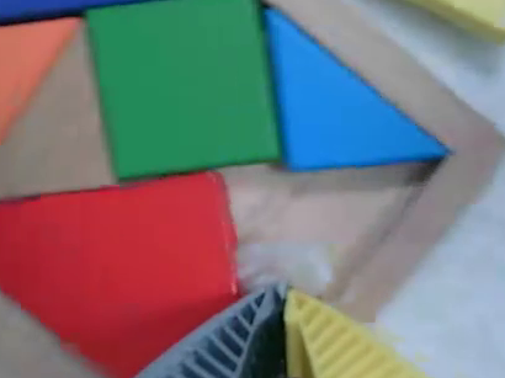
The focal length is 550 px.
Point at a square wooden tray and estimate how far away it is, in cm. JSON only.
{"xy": [430, 216], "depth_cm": 12.0}
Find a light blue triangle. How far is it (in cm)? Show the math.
Location: (335, 112)
Edges: (287, 166), (359, 77)
Span in pixels = sqrt((359 - 287)**2 + (166 - 77)**2) = 114 px
Real span ~ 2.4 cm
Distance = focal length * real span / span in pixels = 550 * 2.4 / 114 = 11.6 cm
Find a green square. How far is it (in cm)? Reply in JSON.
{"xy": [182, 81], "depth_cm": 11.5}
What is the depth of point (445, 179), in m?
0.119
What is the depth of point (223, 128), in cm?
11.6
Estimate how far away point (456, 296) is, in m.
0.131
